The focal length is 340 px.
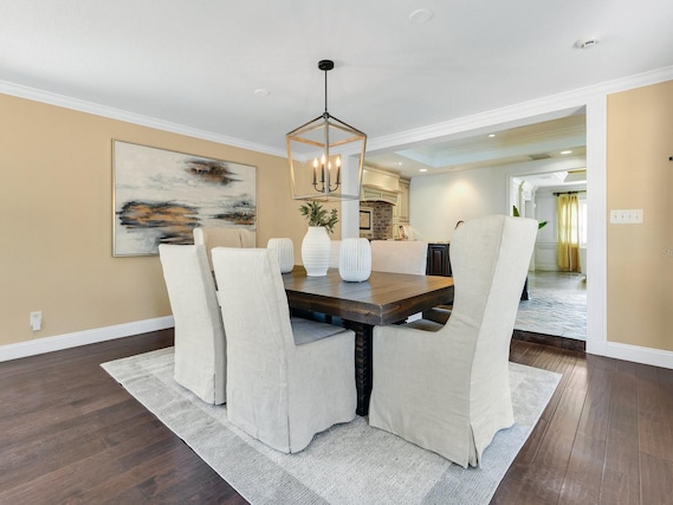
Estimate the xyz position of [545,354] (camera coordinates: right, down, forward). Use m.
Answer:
(1.77, 0.86, 2.89)

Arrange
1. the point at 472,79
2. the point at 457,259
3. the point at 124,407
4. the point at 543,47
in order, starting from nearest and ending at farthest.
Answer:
the point at 457,259, the point at 124,407, the point at 543,47, the point at 472,79

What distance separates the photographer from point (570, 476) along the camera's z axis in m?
1.39

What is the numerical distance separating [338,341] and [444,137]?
3.05 m

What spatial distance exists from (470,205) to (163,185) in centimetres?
525

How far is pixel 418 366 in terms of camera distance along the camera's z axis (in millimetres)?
1534

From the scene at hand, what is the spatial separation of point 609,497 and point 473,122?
324 centimetres

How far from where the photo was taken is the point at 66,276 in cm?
300

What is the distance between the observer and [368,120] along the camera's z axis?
3638 mm

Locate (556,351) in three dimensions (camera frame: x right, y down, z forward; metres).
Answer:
(1.91, 0.86, 2.96)

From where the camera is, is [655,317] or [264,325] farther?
[655,317]

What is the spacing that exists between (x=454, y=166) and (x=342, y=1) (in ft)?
15.7

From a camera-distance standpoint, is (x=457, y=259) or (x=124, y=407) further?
(x=124, y=407)

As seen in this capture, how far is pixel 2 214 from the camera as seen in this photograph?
2.66 metres

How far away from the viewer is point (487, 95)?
9.94ft

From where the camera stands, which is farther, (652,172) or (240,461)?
(652,172)

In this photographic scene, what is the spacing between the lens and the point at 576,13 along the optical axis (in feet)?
6.33

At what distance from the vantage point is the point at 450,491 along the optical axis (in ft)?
4.23

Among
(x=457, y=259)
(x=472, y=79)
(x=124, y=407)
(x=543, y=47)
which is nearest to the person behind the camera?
(x=457, y=259)

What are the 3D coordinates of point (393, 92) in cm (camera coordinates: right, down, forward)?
(50, -141, 297)

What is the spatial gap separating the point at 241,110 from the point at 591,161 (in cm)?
321

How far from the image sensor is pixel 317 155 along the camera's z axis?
16.2 feet

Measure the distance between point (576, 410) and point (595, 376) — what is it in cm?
69
